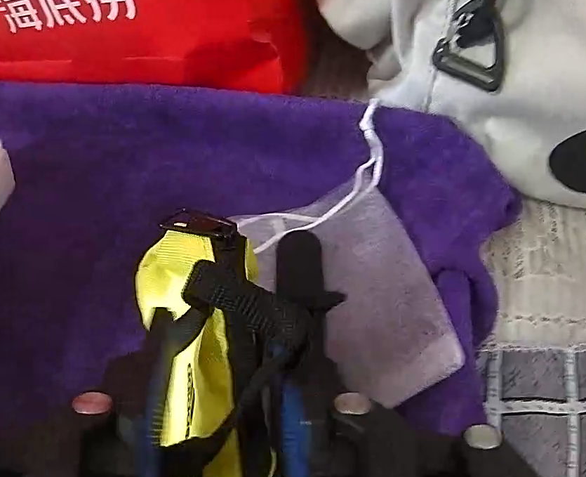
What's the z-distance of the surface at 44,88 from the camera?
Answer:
22.3 centimetres
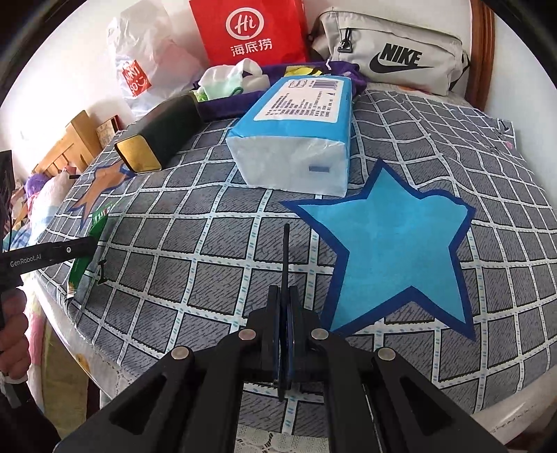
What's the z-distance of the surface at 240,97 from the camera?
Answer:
25.3 centimetres
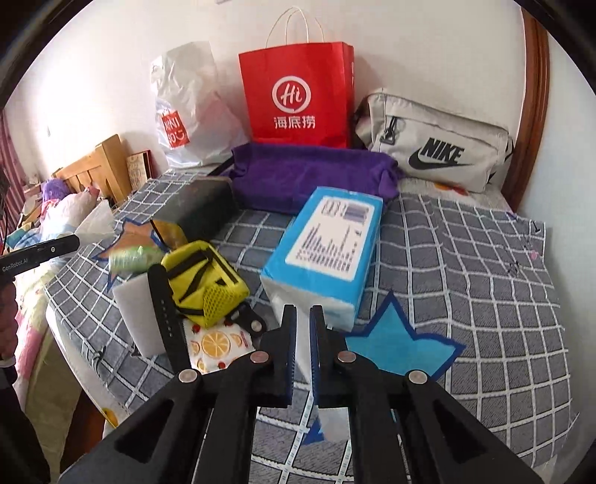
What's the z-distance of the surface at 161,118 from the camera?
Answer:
41.7 centimetres
